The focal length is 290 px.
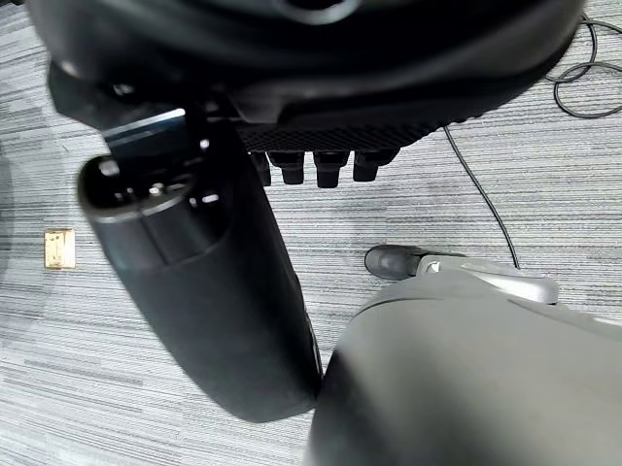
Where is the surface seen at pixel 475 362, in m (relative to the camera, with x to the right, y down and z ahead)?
(0.051, 0.037, 0.090)

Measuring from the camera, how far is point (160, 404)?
740mm

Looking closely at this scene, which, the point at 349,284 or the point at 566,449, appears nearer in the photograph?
the point at 566,449

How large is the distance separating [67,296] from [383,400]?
3.438 feet

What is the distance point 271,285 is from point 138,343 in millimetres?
861

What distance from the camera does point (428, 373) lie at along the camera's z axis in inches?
3.52

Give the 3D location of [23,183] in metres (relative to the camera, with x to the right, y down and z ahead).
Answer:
(-0.900, -0.181, 0.914)

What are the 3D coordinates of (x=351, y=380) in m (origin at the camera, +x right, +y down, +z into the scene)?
(0.013, 0.045, 0.096)

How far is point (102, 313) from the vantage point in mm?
802

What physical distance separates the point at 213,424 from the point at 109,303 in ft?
1.395

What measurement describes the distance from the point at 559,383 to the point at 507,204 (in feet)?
1.886

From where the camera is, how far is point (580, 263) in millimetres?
528

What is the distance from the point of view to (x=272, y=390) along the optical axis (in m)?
0.082

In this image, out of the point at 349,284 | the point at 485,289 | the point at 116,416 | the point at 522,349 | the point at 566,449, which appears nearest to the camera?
the point at 566,449

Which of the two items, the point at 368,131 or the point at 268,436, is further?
the point at 268,436

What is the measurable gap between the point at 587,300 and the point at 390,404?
0.652 m

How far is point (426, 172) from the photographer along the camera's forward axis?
0.592 meters

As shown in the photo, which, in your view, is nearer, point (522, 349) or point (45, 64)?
point (522, 349)

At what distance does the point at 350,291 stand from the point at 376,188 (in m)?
0.225

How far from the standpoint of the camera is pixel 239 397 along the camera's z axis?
79 mm

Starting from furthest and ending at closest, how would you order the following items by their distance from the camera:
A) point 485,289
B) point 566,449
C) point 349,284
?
1. point 349,284
2. point 485,289
3. point 566,449

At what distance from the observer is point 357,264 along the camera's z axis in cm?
62.2

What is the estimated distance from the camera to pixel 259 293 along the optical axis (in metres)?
0.067
